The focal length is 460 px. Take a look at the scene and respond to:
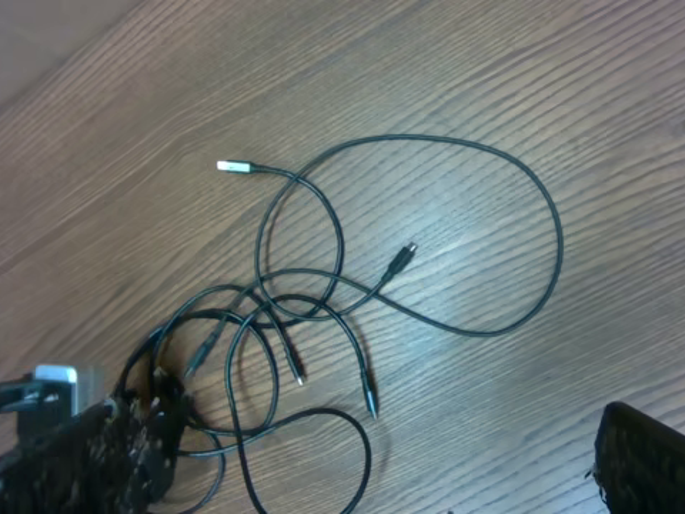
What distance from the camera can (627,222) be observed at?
34.9cm

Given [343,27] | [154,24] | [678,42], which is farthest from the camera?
[154,24]

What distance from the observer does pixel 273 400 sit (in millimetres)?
432

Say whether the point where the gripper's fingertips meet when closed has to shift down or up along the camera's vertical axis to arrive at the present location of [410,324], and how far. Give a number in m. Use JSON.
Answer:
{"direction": "down", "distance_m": 0.024}

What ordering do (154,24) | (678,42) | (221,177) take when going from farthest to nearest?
(154,24) → (221,177) → (678,42)

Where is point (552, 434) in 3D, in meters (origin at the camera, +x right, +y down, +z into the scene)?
(0.169, 0.143, 0.360)

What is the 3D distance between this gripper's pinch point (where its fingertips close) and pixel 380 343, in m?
0.314

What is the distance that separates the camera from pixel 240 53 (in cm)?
45.8

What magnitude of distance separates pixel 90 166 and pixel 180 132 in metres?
0.112

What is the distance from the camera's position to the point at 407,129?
405mm

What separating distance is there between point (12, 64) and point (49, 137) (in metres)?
0.079

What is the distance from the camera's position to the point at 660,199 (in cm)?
34.2

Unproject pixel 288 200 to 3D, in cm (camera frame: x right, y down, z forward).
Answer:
(-4.9, -5.3, 43.6)

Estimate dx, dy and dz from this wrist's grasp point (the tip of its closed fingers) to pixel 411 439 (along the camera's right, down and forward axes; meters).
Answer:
(0.053, 0.122, 0.299)

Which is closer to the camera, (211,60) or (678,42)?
(678,42)

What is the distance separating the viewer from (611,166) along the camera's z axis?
1.161 feet

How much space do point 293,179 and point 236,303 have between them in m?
0.129

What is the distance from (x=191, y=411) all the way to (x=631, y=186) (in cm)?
44.0

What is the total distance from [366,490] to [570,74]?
393 mm

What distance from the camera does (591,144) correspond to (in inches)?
14.14

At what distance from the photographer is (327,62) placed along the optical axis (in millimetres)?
431

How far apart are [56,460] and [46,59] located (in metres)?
0.575

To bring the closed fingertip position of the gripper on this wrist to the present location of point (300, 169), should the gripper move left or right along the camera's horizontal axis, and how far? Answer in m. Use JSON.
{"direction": "left", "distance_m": 0.045}

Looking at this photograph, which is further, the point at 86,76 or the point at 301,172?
the point at 86,76

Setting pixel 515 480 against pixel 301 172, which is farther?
pixel 301 172

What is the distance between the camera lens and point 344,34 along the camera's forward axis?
1.399 feet

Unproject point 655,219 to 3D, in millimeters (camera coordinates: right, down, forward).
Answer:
(244, -29, 343)
